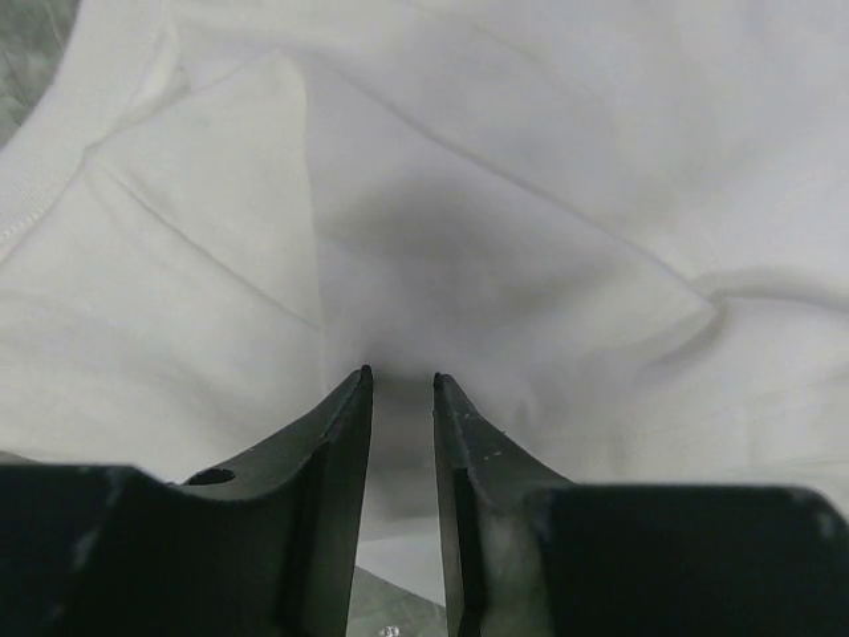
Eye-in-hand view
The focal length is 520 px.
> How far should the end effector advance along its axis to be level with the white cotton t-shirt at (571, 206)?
~4.4 cm.
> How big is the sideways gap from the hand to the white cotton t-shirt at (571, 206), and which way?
Right 5.0 cm.
